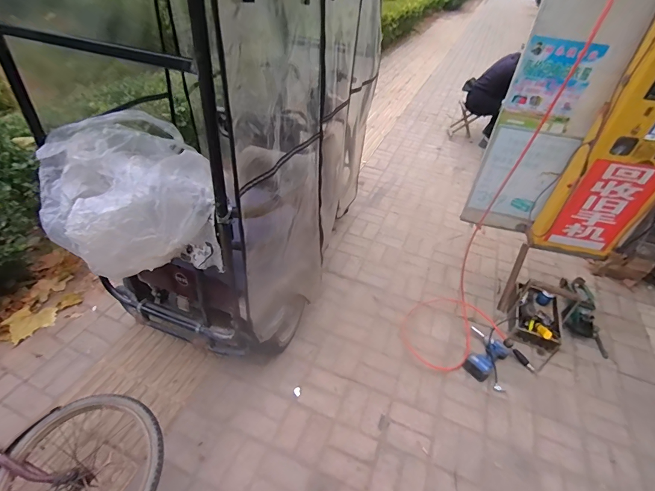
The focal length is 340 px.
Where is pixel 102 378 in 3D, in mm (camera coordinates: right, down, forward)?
(-1006, 596, 1531)

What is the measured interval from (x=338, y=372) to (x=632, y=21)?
1794mm

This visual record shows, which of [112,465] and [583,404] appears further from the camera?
[583,404]

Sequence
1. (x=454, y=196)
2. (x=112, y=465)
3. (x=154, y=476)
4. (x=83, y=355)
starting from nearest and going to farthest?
(x=154, y=476)
(x=112, y=465)
(x=83, y=355)
(x=454, y=196)

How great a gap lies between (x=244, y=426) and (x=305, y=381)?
0.309 m

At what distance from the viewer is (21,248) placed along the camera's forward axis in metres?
1.725

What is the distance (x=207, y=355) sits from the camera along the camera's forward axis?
1.607 meters

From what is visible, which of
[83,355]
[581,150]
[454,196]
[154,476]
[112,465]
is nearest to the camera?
[154,476]

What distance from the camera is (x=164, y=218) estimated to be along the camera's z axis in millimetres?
894

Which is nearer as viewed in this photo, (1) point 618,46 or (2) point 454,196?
(1) point 618,46

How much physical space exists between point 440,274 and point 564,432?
37.04 inches

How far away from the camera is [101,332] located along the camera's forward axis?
1716 mm

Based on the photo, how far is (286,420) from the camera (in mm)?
1410

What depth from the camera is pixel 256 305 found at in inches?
48.40

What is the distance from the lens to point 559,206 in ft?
5.215

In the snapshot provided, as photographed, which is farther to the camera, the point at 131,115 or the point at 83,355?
the point at 83,355

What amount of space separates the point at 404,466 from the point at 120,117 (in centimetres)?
160.9

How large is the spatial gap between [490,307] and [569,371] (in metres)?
0.490

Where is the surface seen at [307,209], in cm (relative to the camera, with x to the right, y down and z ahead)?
(-8.0, -14.2, 136.2)

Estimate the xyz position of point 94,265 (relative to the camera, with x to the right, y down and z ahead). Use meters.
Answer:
(-0.600, 0.052, 0.883)

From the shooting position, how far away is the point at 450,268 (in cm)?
214.5

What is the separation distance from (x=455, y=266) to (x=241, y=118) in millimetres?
1743

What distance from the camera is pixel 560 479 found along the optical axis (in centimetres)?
129.3
